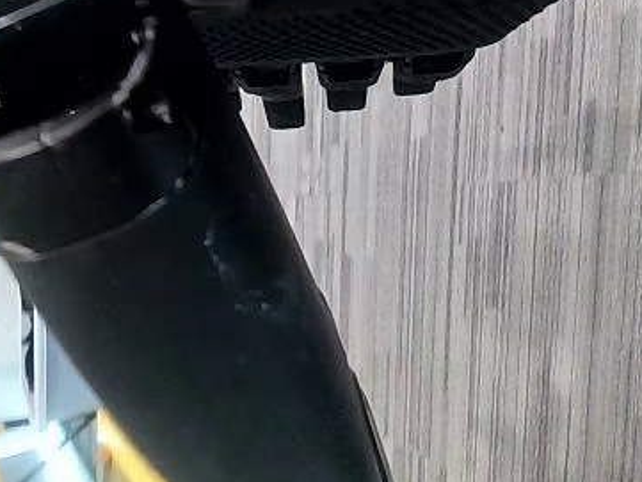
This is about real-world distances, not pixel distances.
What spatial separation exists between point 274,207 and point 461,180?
0.75m

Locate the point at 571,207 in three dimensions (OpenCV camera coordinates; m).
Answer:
(0.293, -0.041, 0.650)

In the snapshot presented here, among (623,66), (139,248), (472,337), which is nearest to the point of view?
(139,248)

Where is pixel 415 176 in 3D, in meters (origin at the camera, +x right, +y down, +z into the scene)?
(0.146, -0.103, 0.853)

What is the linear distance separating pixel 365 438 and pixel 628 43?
657mm

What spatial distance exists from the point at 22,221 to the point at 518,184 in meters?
0.72

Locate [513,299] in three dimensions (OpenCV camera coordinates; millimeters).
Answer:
(249, 75, 713)

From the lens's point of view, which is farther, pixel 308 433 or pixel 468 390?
pixel 468 390

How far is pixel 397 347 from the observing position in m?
0.89

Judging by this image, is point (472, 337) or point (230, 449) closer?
point (230, 449)

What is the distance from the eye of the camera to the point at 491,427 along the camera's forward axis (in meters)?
0.74

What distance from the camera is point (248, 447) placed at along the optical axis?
69mm

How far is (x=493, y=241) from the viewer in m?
0.74

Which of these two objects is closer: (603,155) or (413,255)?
(603,155)

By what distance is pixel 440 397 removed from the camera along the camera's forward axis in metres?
0.81

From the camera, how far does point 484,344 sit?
2.449ft

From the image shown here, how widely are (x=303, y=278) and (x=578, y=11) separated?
2.306 ft

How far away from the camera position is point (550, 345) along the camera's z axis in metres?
0.67

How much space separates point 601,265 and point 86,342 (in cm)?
65.8

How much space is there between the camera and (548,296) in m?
0.67

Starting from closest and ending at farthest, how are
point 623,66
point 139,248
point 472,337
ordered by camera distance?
point 139,248
point 623,66
point 472,337

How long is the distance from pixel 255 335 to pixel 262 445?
0.02 meters

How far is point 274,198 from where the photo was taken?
0.07m
